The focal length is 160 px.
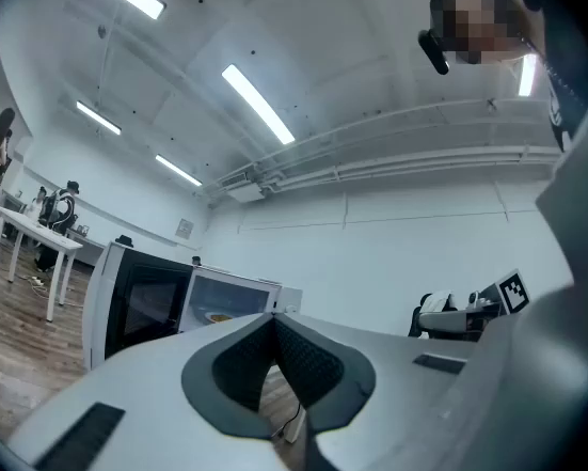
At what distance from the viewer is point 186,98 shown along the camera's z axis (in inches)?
67.80

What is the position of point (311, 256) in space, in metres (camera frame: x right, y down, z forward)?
(0.280, 0.348, 2.615)

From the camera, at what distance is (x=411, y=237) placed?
1957mm

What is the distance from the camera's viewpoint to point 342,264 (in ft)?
7.595

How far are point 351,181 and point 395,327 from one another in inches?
92.78

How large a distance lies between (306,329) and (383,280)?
2259 mm

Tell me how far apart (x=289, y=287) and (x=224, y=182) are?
3.561 metres

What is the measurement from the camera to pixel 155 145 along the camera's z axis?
2643mm

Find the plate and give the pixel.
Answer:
[219, 318]

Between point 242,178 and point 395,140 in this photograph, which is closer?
point 395,140

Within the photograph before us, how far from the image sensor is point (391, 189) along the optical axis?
2.342 metres

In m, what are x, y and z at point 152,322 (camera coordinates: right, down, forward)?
(-0.351, 0.226, 0.290)

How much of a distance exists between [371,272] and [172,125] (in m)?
4.433

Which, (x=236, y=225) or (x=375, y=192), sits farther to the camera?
(x=236, y=225)

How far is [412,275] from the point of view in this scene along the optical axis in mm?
1792

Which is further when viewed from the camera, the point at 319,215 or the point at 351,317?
the point at 319,215

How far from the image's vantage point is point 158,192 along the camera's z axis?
3.362 meters

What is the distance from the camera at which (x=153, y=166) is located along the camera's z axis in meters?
3.111
